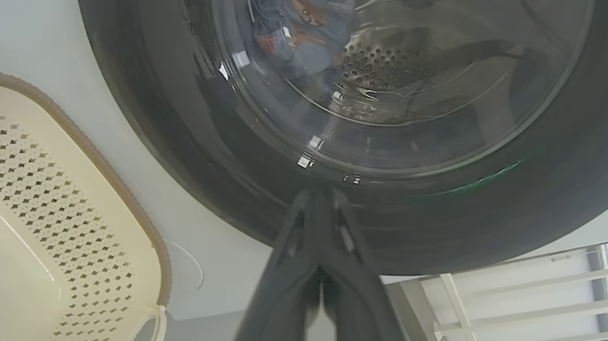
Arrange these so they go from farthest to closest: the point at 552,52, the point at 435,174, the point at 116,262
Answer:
the point at 116,262
the point at 435,174
the point at 552,52

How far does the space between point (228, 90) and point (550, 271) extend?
5.752 ft

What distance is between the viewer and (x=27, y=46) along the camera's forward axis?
0.401 m

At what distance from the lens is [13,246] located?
1.569 ft

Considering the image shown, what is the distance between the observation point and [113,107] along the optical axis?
16.57 inches

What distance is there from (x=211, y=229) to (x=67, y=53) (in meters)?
0.239

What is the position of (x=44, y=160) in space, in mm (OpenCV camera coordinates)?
(-271, -10, 439)

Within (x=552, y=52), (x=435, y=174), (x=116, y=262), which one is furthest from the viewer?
(x=116, y=262)

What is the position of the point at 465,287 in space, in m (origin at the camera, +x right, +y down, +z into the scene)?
(0.716, 0.522, 1.757)

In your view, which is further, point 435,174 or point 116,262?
point 116,262

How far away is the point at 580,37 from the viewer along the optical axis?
28.5 cm

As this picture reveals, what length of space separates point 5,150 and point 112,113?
121 millimetres

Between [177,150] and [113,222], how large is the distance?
0.518 feet

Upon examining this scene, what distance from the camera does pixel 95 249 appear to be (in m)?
0.491

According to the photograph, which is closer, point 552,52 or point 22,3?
point 552,52

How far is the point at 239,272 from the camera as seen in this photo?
0.529 meters

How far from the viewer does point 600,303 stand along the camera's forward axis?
165.6 cm

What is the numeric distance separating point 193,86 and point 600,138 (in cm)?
33.7

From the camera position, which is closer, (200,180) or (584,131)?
(584,131)

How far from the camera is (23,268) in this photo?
48.2cm

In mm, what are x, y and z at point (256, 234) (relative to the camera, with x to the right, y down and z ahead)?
(-47, 65, 415)

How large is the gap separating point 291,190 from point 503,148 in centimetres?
19.5

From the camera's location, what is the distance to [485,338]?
6.137ft
